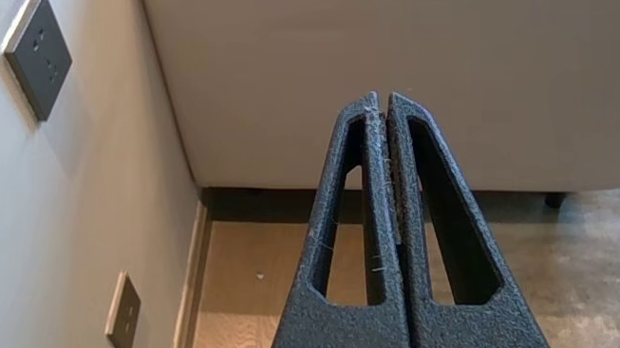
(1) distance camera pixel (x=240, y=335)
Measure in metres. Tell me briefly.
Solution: 1.173 metres, roughly.
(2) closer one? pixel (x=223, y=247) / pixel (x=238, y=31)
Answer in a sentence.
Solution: The nearer one is pixel (x=238, y=31).
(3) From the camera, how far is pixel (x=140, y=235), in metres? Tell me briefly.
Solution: 0.875 metres.
